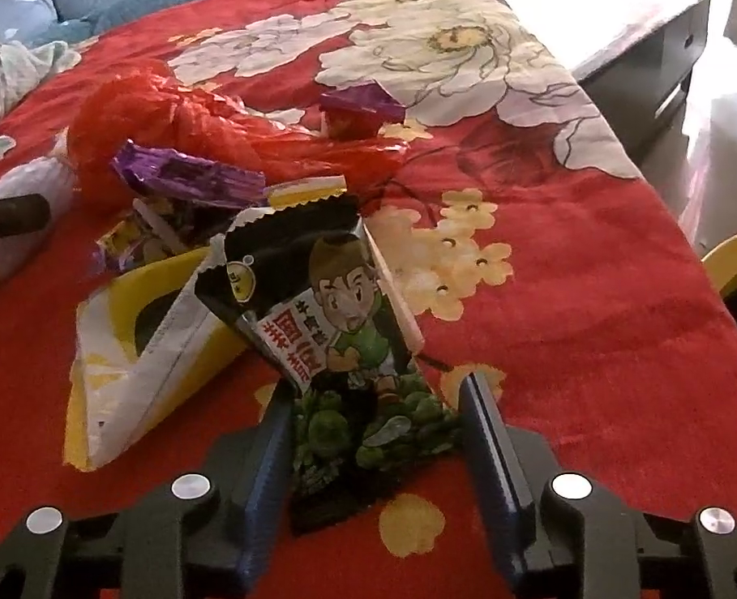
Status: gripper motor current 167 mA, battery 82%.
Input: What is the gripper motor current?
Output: 167 mA
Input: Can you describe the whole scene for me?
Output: A gripper with two dark jaws is reaching towards a black snack packet with a cartoon character on it. The packet lies on a red flowered cloth, next to a yellow and white packet, some shiny purple wrappers and a crumpled red plastic bag. Part of a pale floor and a dark piece of furniture show at the upper right.
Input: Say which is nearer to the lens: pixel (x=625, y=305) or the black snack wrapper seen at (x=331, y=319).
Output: The black snack wrapper seen at (x=331, y=319).
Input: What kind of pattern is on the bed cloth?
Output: It has a pattern of flowers.
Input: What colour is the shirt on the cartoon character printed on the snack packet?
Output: The cartoon character's shirt is green.
